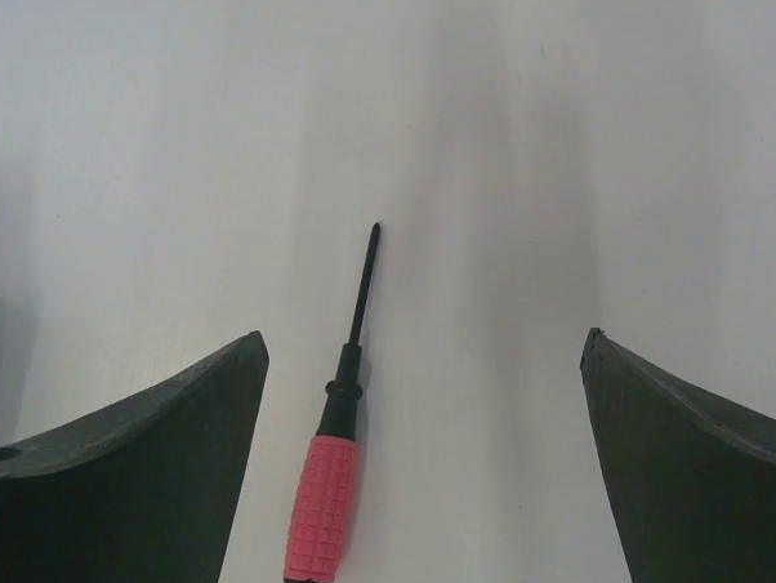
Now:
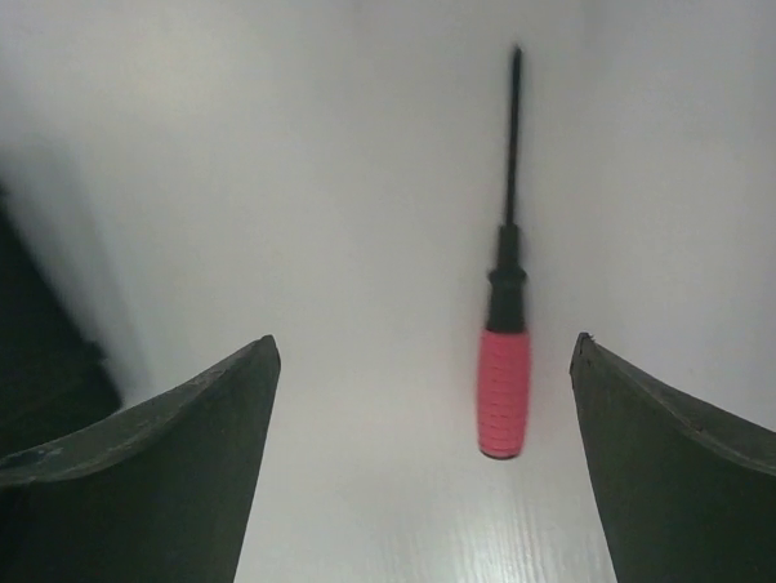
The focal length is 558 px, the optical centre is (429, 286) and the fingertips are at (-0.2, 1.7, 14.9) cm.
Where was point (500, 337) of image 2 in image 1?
[335, 440]
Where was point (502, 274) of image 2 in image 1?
[340, 383]
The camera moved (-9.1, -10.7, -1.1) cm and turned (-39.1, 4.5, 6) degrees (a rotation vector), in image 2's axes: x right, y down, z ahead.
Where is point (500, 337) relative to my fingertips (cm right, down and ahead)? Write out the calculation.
Same point in image 1: (335, 440)
Lens distortion: small
Without the rotation = (335, 440) rotated by (39.1, -4.5, -6) degrees = (278, 54)
Disparity in y = 54 - 337 = -283 px
Pixels from centre = 54 - 286 = -232 px
Depth = (focal length × move down - pixels from centre × move ahead) / disparity = (558 × (-10.7) - (-232) × (-1.1)) / (-283) = (-5970.6 - 255.2) / (-283) = -6225.8 / (-283) = 22.0 cm
Right of the camera = (x - centre x) × depth / focal length = (500 - 429) × 22.0 / 558 = 2.8 cm
Down from the camera = (y - centre y) × depth / focal length = (337 - 286) × 22.0 / 558 = 2.0 cm
From the fingertips = (right, down, depth) - fingertips = (2.8, 2.0, 22.0) - (-0.2, 1.7, 14.9) = (3.0, 0.3, 7.1) cm
Is that point where the fingertips would close? no
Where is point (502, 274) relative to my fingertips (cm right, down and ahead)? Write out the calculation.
Same point in image 1: (340, 383)
Lens distortion: small
Without the rotation = (340, 383) rotated by (39.1, -4.5, -6) degrees = (268, -14)
Disparity in y = -14 - 274 = -288 px
Pixels from centre = -14 - 286 = -300 px
Depth = (focal length × move down - pixels from centre × move ahead) / disparity = (558 × (-10.7) - (-300) × (-1.1)) / (-288) = (-5970.6 - 330) / (-288) = -6300.6 / (-288) = 21.9 cm
Right of the camera = (x - centre x) × depth / focal length = (502 - 429) × 21.9 / 558 = 2.9 cm
Down from the camera = (y - centre y) × depth / focal length = (274 - 286) × 21.9 / 558 = -0.5 cm
From the fingertips = (right, down, depth) - fingertips = (2.9, -0.5, 21.9) - (-0.2, 1.7, 14.9) = (3.1, -2.2, 7.0) cm
Is that point where the fingertips would close? no
